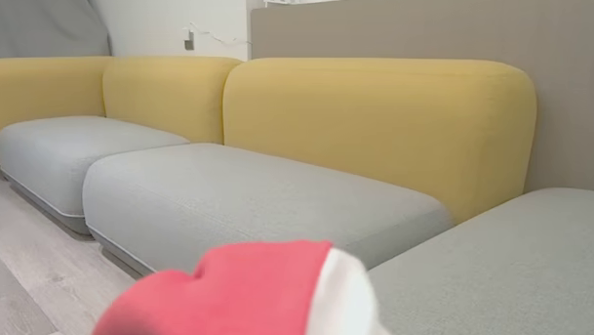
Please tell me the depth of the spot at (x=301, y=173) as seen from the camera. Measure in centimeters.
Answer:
Approximately 139 cm.
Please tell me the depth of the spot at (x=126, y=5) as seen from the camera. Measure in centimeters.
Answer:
Approximately 313 cm.
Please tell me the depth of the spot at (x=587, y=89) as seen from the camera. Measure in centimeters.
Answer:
Approximately 126 cm.
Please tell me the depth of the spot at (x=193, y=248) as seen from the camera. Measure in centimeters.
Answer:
Approximately 117 cm.
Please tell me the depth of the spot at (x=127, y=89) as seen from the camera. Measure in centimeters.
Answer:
Approximately 258 cm.
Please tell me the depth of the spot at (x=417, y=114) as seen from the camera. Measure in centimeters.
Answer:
Approximately 133 cm.
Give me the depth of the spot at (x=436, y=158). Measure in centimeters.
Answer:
Approximately 130 cm.
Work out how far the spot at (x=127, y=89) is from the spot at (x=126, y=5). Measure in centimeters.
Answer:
Approximately 85 cm.
